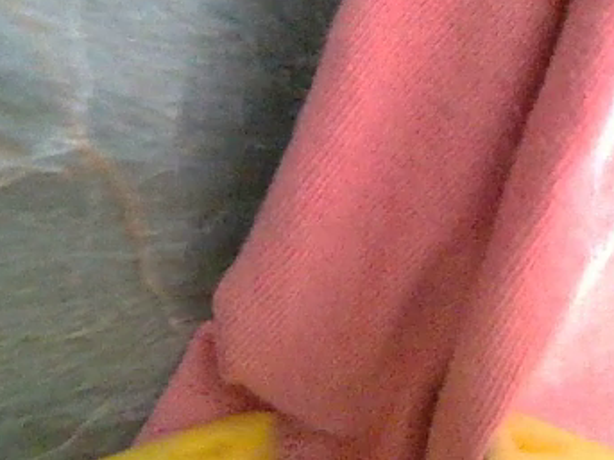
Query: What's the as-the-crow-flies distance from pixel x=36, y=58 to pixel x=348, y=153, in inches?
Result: The distance separating pixel x=36, y=58 and pixel x=348, y=153 is roughly 1.3 inches.
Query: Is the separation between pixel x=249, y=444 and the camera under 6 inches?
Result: Yes.
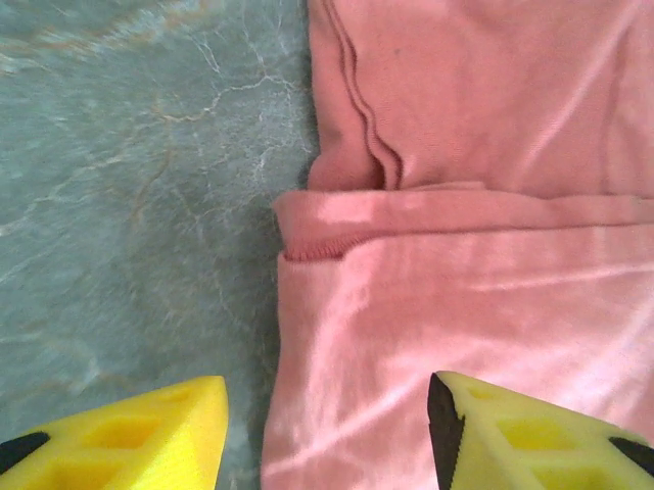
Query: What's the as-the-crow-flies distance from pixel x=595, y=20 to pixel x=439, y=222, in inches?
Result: The distance separating pixel x=595, y=20 and pixel x=439, y=222 is roughly 4.8 inches.
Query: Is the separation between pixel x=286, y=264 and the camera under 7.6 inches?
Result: Yes.
